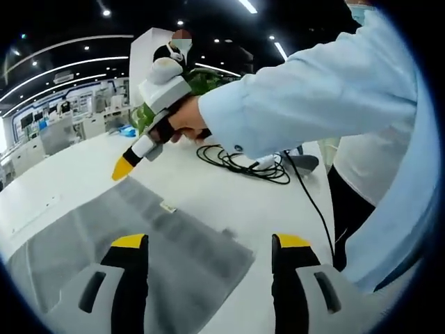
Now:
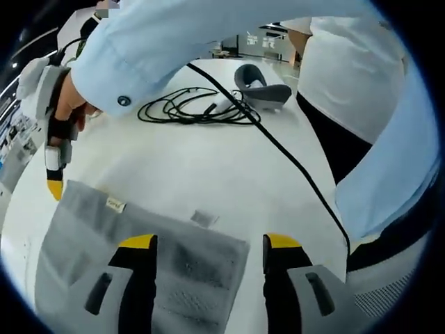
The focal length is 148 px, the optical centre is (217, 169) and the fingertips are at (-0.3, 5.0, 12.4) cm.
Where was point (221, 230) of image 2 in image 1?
[240, 242]
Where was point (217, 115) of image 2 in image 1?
[258, 171]
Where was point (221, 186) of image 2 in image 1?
[249, 217]
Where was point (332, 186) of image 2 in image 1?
[333, 239]
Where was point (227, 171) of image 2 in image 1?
[256, 210]
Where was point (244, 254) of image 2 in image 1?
[250, 260]
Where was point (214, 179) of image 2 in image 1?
[245, 213]
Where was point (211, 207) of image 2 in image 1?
[240, 227]
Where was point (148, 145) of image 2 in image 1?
[203, 178]
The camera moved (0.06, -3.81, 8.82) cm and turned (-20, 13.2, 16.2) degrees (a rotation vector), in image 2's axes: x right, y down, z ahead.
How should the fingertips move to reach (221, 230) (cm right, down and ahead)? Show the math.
Match in image 1: (240, 242)
Lens distortion: too large to triangulate
Depth by eye: about 15.6 cm
Right of the camera: about 0.5 cm
Down from the camera: about 6.8 cm
From the fingertips = (right, down, depth) - fingertips = (0.5, 6.8, 15.6) - (-0.3, 5.0, 12.4) = (0.8, 1.8, 3.2) cm
Between the fingers? no
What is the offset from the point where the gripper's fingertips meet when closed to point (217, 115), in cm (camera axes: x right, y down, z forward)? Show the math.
Match in image 1: (258, 171)
Lens distortion: small
With the camera's turn undone = (258, 171) rotated by (20, -13.2, -16.2) degrees = (216, 111)
Disparity in y = 111 - 115 = -4 px, too small to triangulate
Depth by eye: about 30.0 cm
Right of the camera: about 0.2 cm
Down from the camera: about -11.6 cm
From the fingertips = (right, down, depth) - fingertips = (0.2, -11.6, 30.0) - (-0.3, 5.0, 12.4) = (0.5, -16.6, 17.6) cm
Between the fingers? no
